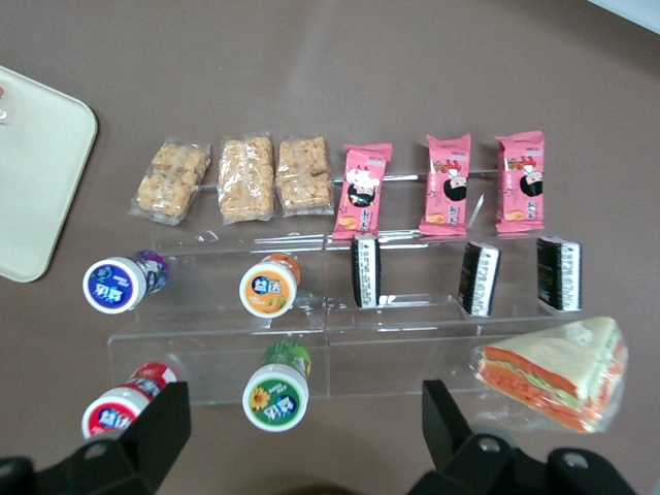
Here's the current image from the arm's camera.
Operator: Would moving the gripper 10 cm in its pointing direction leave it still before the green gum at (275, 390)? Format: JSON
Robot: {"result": true}
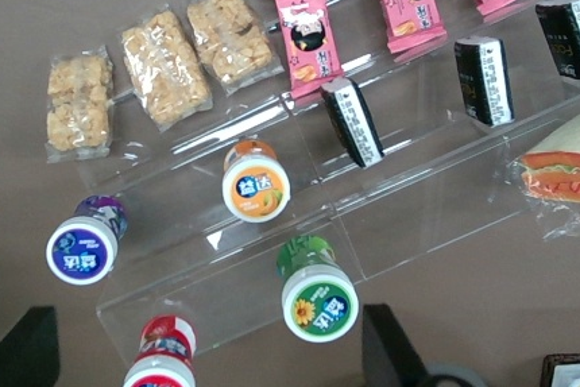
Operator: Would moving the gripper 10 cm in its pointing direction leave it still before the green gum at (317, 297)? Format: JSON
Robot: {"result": true}
